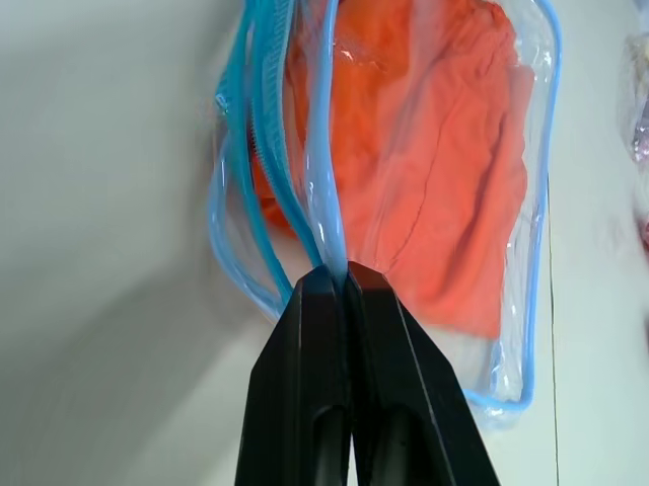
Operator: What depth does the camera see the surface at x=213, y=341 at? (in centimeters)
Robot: 12.0
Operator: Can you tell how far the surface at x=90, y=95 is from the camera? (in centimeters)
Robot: 11.4
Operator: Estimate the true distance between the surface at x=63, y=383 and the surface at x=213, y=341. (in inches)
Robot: 1.5
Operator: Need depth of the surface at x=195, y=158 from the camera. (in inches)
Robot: 5.0
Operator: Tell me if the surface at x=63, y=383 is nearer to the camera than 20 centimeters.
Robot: yes
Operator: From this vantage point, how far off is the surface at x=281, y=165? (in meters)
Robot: 0.098
